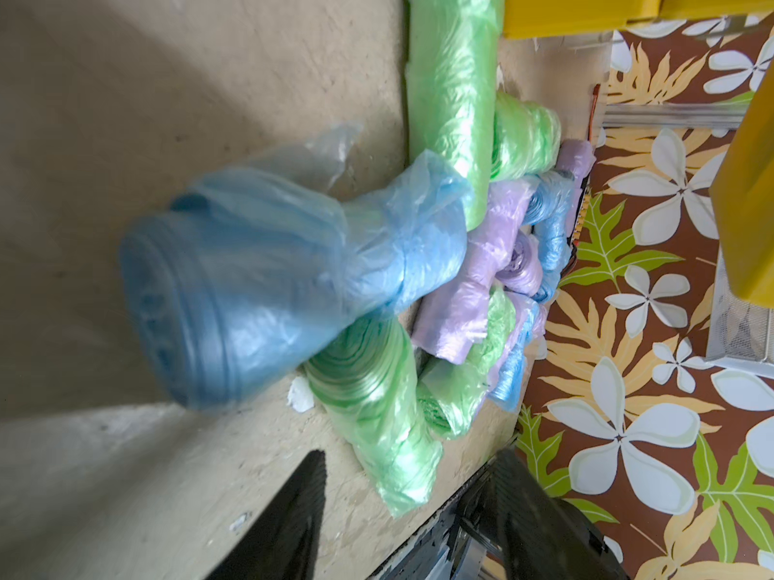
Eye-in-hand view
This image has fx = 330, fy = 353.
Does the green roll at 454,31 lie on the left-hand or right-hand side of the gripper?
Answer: right
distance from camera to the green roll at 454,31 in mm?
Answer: 110 mm
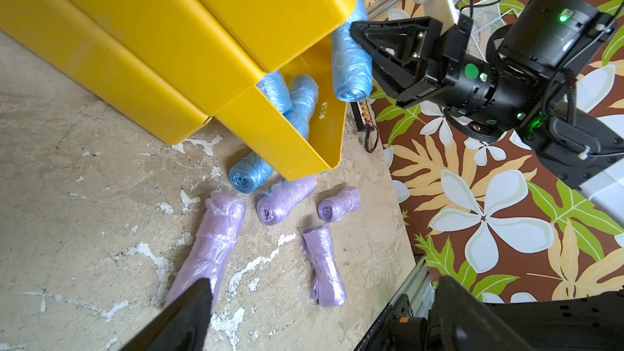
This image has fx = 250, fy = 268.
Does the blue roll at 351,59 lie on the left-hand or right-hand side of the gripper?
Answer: right
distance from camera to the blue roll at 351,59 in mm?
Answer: 247 mm
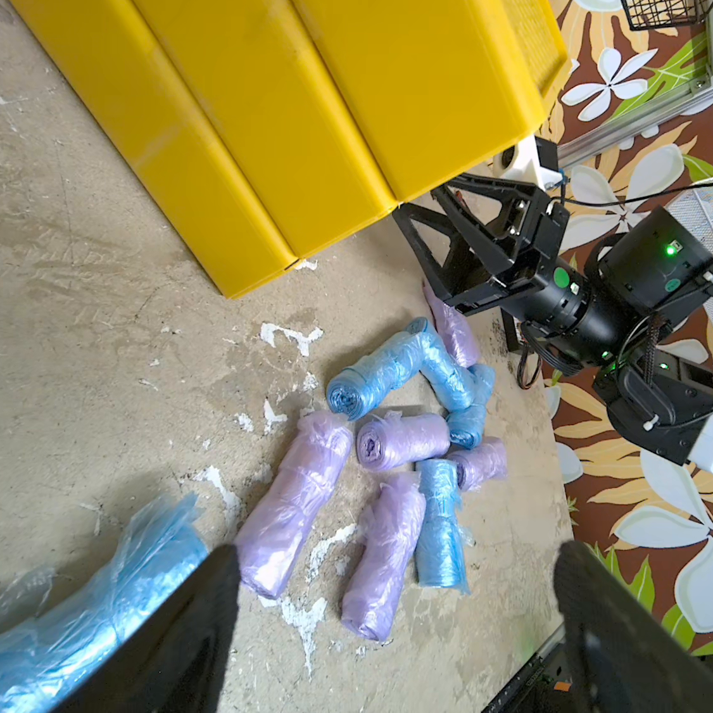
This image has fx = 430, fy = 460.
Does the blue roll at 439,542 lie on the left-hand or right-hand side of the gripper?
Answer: right
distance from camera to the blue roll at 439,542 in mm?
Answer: 368 mm
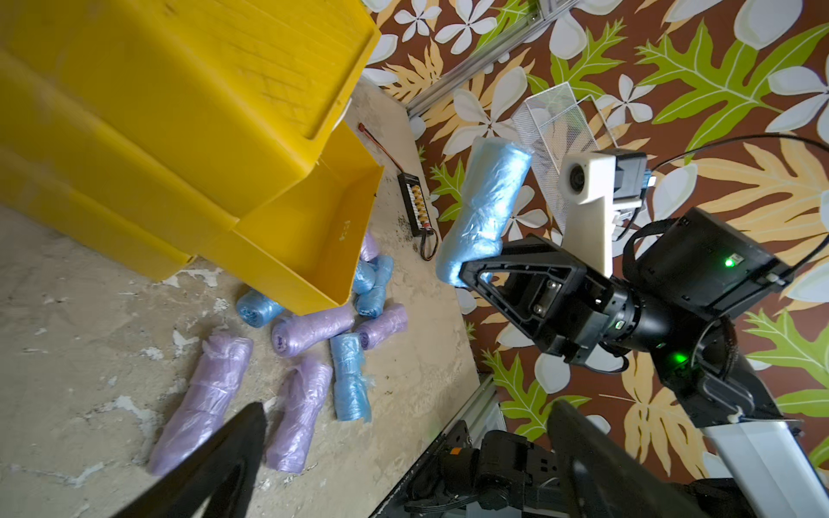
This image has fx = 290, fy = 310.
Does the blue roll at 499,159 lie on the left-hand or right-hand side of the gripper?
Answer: right
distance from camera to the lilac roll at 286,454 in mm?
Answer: 282 mm
